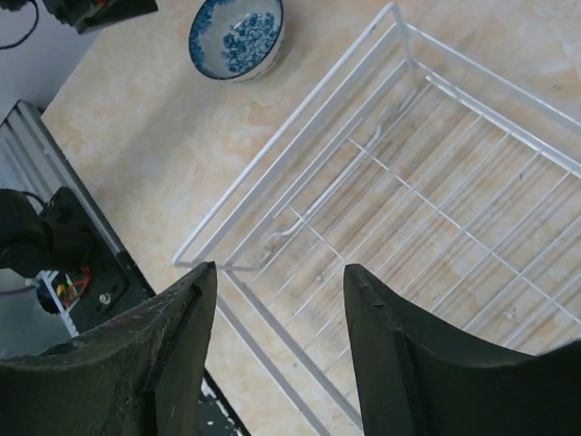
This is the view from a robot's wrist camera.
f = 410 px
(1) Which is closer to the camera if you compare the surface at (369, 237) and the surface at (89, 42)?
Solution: The surface at (369, 237) is the nearer one.
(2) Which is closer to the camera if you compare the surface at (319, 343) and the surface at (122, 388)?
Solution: The surface at (122, 388) is the nearer one.
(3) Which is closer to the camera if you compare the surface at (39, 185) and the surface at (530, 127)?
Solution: The surface at (530, 127) is the nearer one.
